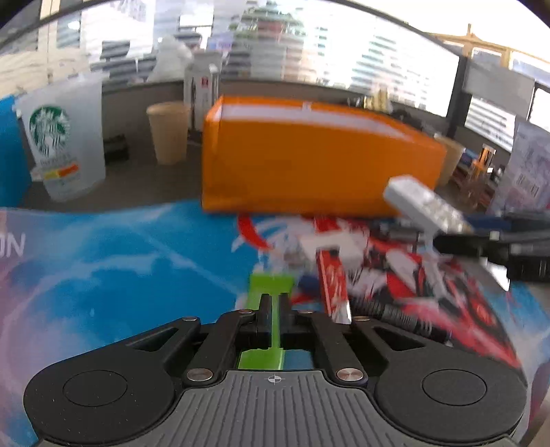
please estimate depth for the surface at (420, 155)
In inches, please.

I'd estimate 9.9 in.

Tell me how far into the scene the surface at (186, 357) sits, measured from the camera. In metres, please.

It's about 0.075 m away.

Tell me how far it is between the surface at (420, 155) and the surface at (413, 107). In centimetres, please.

Close to 41.8 cm.

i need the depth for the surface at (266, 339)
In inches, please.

I'd say 3.5 in.

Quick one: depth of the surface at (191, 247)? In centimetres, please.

About 24.1 cm.

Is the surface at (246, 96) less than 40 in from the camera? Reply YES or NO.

YES.

